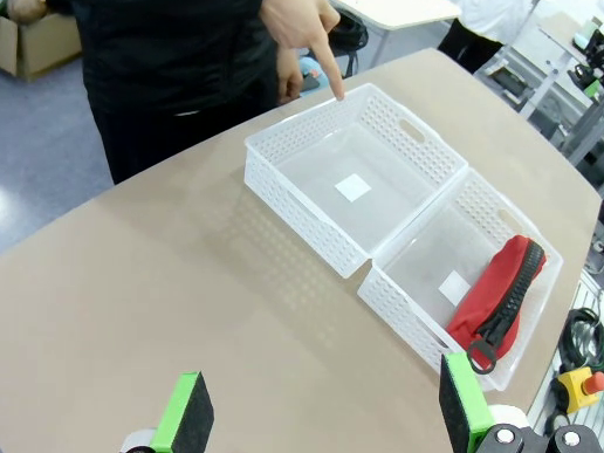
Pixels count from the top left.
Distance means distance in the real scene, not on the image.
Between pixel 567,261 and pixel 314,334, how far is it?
roughly 54.8 cm

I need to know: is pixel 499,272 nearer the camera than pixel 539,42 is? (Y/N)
Y

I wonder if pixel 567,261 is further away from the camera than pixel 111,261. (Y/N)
Y

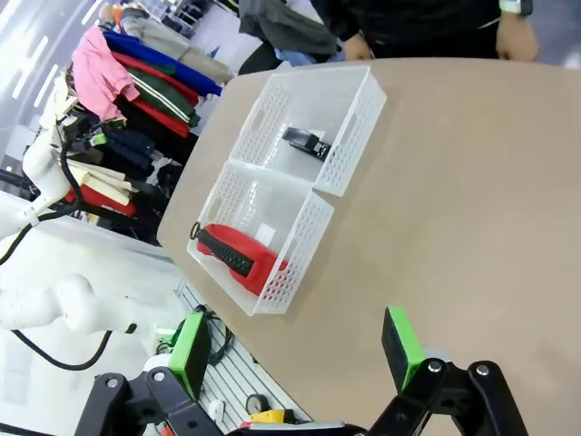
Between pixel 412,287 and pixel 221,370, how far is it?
roughly 61.5 cm

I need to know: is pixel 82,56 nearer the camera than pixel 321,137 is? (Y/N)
N

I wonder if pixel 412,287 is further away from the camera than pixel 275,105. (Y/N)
N

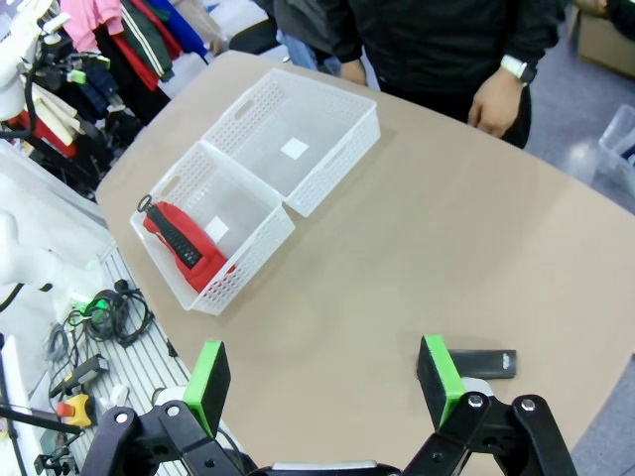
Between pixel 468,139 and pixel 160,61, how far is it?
roughly 175.2 cm

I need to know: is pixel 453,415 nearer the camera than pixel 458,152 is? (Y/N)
Y

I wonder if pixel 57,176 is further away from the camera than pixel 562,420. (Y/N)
Y

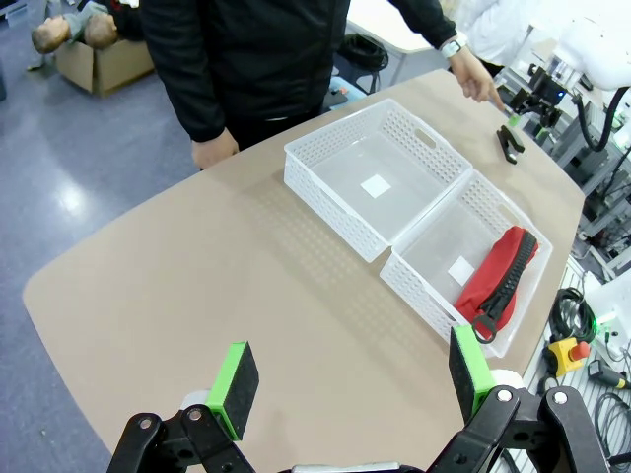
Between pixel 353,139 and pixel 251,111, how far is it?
roughly 21.5 cm

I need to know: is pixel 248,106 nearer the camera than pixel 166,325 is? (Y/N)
N

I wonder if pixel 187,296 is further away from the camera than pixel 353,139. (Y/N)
N

